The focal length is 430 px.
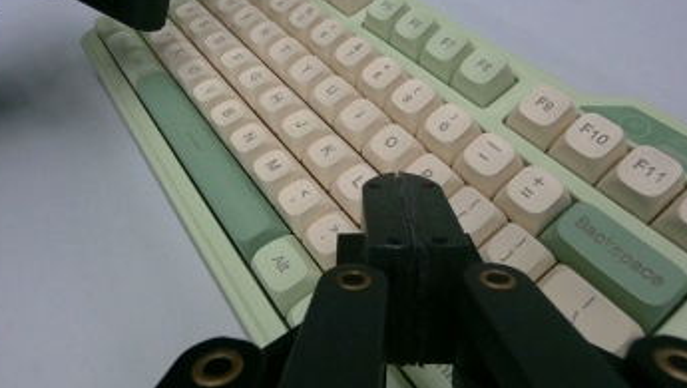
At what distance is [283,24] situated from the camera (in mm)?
210

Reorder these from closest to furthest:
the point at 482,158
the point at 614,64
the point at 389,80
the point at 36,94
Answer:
the point at 482,158 → the point at 389,80 → the point at 614,64 → the point at 36,94

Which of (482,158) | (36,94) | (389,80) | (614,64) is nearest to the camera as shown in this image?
(482,158)

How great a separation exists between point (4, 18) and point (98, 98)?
0.494 ft

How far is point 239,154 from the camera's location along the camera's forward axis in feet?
0.56

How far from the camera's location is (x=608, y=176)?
130 mm

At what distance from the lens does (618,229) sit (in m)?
0.12

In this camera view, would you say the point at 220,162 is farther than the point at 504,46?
No

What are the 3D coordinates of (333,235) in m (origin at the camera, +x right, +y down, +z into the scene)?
(-0.003, 0.013, 0.141)

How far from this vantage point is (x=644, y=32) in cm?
20.3

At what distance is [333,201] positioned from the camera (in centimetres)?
15.1

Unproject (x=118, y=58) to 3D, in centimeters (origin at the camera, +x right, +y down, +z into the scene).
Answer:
(-11.5, -7.0, 22.4)

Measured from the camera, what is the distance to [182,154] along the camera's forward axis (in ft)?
0.58

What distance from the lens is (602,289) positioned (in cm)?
11.6

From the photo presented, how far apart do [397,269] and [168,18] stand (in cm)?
22.3

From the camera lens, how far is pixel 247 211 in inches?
6.11

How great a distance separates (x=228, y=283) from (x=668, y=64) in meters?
0.21

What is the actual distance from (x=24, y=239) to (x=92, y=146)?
55mm

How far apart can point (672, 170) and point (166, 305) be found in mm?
179

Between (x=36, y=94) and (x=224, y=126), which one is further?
(x=36, y=94)

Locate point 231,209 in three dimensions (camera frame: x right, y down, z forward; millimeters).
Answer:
(-40, 6, 157)

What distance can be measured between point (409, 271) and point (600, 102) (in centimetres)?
11.8

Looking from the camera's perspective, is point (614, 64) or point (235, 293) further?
point (614, 64)
